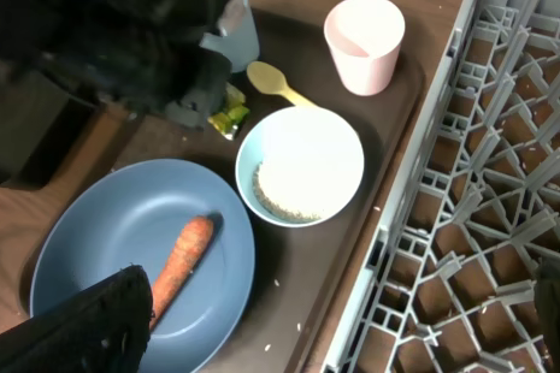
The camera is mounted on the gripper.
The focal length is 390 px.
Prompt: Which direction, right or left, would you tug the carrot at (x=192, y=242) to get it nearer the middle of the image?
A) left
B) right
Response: B)

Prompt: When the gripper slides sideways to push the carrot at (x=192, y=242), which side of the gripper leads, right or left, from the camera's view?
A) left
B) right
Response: A)

